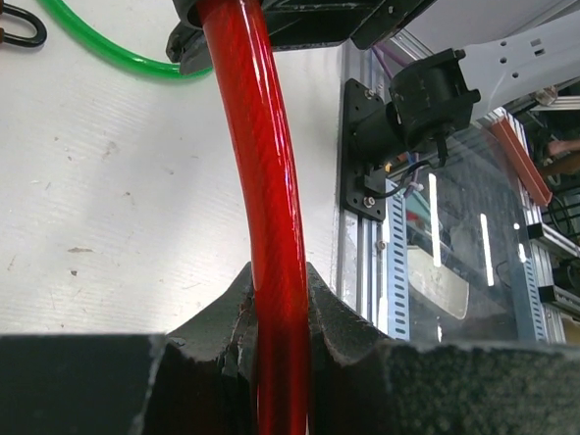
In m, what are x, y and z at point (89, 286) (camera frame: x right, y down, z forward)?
(-0.139, 0.048, 0.262)

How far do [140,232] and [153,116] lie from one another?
10.7 centimetres

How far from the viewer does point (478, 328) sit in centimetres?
54.4

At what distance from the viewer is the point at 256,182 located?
83 millimetres

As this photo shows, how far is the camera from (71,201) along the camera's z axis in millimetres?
272

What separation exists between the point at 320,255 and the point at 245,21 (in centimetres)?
33.3

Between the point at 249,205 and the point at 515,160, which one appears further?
the point at 515,160

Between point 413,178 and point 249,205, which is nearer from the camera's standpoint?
point 249,205

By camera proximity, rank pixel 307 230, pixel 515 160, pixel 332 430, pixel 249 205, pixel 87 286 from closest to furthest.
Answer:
1. pixel 332 430
2. pixel 249 205
3. pixel 87 286
4. pixel 307 230
5. pixel 515 160

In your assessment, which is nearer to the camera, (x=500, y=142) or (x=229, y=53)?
(x=229, y=53)

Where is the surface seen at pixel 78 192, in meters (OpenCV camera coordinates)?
(-0.155, -0.018, 0.277)

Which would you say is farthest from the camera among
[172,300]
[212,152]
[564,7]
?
[564,7]

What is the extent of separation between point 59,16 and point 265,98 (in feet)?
1.040

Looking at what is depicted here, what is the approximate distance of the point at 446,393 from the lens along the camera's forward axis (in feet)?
0.101

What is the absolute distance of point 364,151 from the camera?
0.472 meters

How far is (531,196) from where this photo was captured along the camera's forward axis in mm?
808

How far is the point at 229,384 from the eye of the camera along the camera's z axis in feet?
0.213

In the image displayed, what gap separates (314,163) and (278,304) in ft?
1.185

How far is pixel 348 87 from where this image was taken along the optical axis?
516mm

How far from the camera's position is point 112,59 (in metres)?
0.324

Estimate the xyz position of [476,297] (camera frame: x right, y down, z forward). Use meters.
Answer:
(0.274, 0.118, 0.565)

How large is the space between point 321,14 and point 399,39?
1.903ft

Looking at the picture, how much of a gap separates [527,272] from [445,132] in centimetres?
44.4
